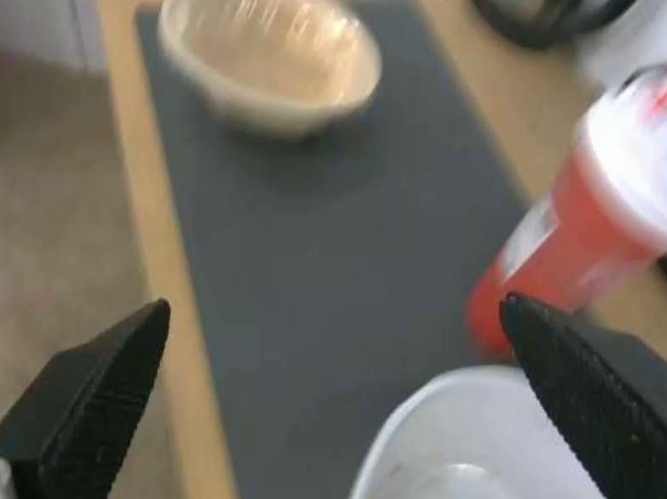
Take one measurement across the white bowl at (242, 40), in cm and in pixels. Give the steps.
Real size ≈ 20.6 cm
Opposite edges: (162, 5), (370, 98)
Size in the image = √((370 - 162)² + (98 - 5)²) = 228 px
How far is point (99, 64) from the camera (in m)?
1.40
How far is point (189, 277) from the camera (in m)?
0.35
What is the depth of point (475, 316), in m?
0.39
